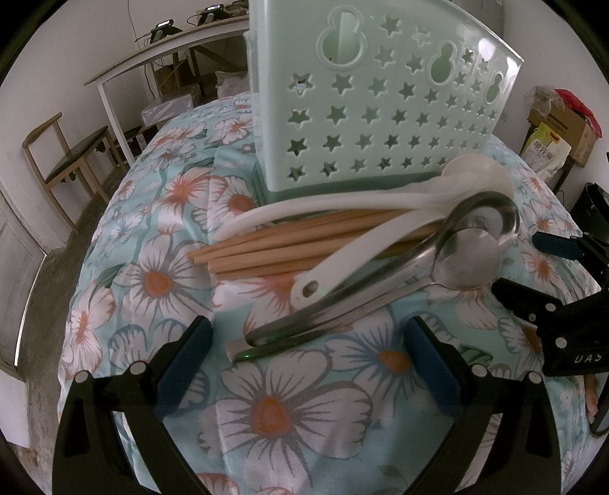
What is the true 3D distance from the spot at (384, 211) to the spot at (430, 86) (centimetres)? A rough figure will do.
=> 8 cm.
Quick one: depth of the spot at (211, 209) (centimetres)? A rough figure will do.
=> 15 cm.
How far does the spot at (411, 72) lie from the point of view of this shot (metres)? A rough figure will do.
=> 0.08 m.
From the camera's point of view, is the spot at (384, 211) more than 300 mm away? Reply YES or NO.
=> NO.
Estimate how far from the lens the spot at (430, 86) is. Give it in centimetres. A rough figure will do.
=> 9 cm.
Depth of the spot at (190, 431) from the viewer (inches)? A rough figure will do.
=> 3 in.
